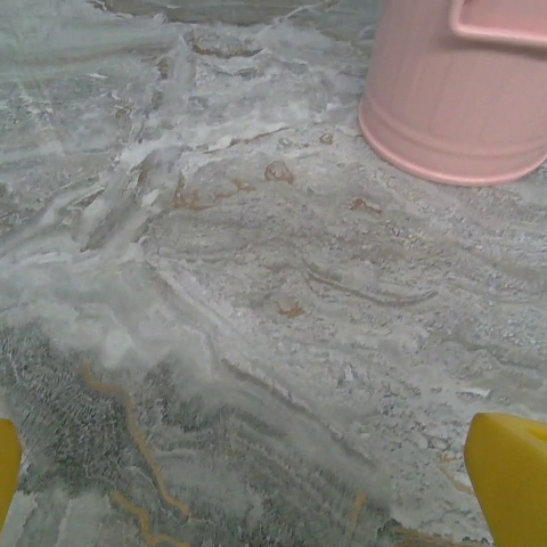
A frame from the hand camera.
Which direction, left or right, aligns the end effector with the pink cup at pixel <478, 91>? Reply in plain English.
The pink cup at pixel <478, 91> lies to the gripper's right.
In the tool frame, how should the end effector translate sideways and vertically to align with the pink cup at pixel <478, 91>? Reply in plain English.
Aligning the claw with the pink cup at pixel <478, 91> in the gripper frame takes 8.8 cm to the right and 6.2 cm up.
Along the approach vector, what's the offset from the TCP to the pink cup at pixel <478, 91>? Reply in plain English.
Only counting the approach direction, the pink cup at pixel <478, 91> is forward of the fingertip plane by 10.9 cm.
